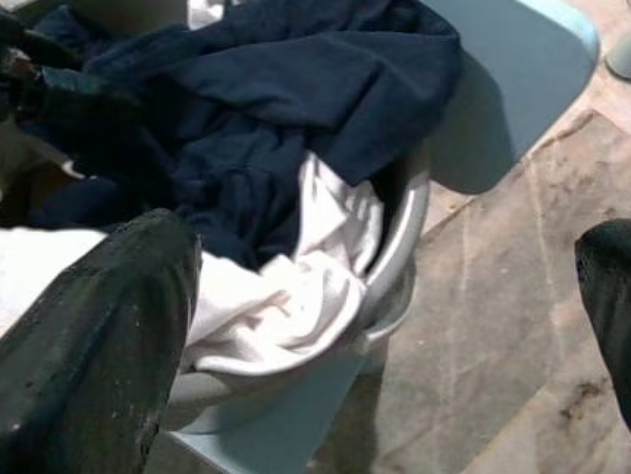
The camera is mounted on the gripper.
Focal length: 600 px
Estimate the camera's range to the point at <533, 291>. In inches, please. Maybe 40.6 in.
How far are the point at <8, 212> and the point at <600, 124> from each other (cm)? Approximately 116.4 cm.
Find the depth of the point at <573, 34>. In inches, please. 15.2 in from the camera.
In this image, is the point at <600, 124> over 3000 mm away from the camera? no
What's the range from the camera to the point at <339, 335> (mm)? About 322 mm from the camera.
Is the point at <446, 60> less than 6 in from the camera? no
